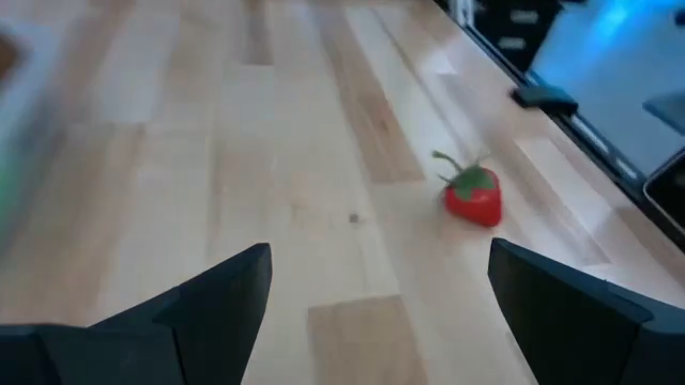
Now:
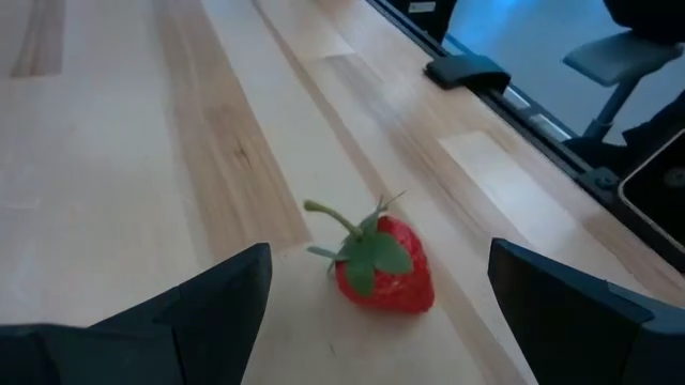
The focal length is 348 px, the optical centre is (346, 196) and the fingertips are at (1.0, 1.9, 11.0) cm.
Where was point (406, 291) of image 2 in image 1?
[489, 202]
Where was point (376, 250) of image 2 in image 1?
[475, 180]
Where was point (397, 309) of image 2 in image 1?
[479, 219]
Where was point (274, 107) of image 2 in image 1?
[402, 101]
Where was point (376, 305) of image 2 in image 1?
[468, 212]
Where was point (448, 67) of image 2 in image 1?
[527, 91]
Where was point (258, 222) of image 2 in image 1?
[396, 164]
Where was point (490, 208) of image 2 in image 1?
[547, 187]
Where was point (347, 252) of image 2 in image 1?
[456, 181]
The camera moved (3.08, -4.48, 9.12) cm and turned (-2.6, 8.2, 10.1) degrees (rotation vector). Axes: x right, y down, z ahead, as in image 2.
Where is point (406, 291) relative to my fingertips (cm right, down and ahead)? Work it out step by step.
In image 1: (489, 202)
Lens distortion: small
Corrected for the turn = (489, 202) rotated by (2.6, -8.2, -10.1) degrees = (432, 167)
Parallax in y = 167 − 291 = -124 px
Pixels from centre = 167 − 196 = -29 px
Depth = (focal length × move down − pixels from centre × move ahead) ÷ parallax = (348 × (-4.48) − (-29) × 9.12) ÷ (-124) = (-1559.04 − (-264.48)) ÷ (-124) = -1294.56 ÷ (-124) = 10.4 cm
Right of the camera = (x − centre x) × depth ÷ focal length = (406 − 346) × 10.4 ÷ 348 = 1.8 cm
Down from the camera = (y − centre y) × depth ÷ focal length = (291 − 196) × 10.4 ÷ 348 = 2.8 cm
Offset = (right, down, depth) − fingertips = (1.8, 2.8, 10.4) − (1.0, 1.9, 11.0) = (0.8, 0.9, -0.6) cm
Between the fingers? yes
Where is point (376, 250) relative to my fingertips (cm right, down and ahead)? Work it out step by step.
In image 1: (475, 180)
Lens distortion: small
Corrected for the turn = (475, 180) rotated by (2.6, -8.2, -10.1) degrees = (416, 148)
Parallax in y = 148 − 250 = -102 px
Pixels from centre = 148 − 196 = -48 px
Depth = (focal length × move down − pixels from centre × move ahead) ÷ parallax = (348 × (-4.48) − (-48) × 9.12) ÷ (-102) = (-1559.04 − (-437.76)) ÷ (-102) = -1121.28 ÷ (-102) = 11.0 cm
Right of the camera = (x − centre x) × depth ÷ focal length = (376 − 346) × 11.0 ÷ 348 = 0.9 cm
Down from the camera = (y − centre y) × depth ÷ focal length = (250 − 196) × 11.0 ÷ 348 = 1.7 cm
Offset = (right, down, depth) − fingertips = (0.9, 1.7, 11.0) − (1.0, 1.9, 11.0) = (-0.1, -0.2, 0.0) cm
Between the fingers? yes
